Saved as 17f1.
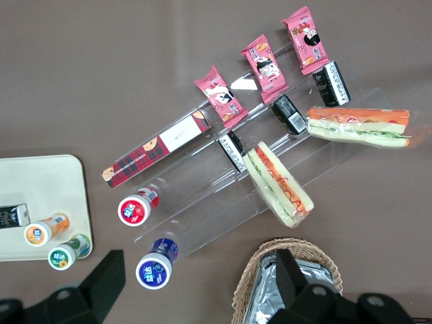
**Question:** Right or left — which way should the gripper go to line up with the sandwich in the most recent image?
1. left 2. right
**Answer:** 2. right

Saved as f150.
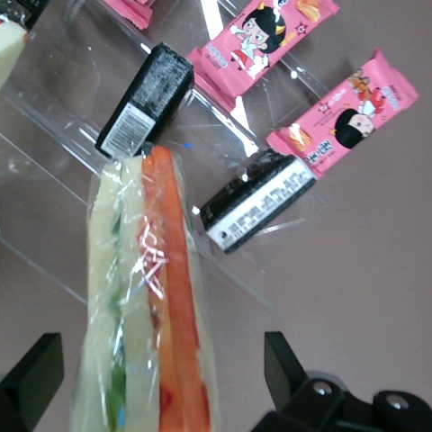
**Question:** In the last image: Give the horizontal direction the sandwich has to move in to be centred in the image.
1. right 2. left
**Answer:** 1. right

